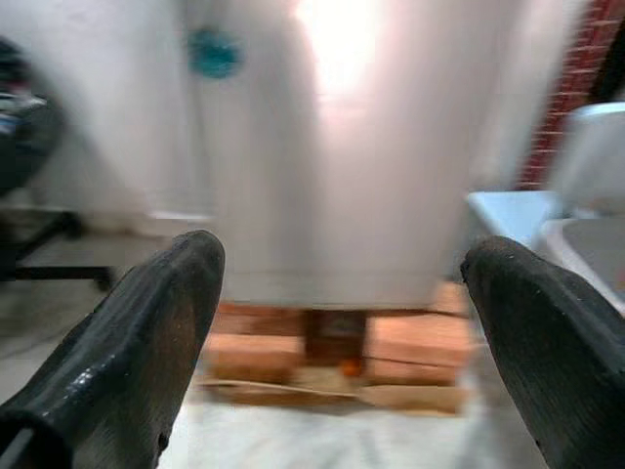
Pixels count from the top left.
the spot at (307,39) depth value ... 49.5 centimetres.
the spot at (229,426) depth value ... 80.0 centimetres.
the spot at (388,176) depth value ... 61.7 centimetres.
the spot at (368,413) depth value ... 83.1 centimetres.
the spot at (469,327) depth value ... 79.0 centimetres.
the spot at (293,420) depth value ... 81.3 centimetres.
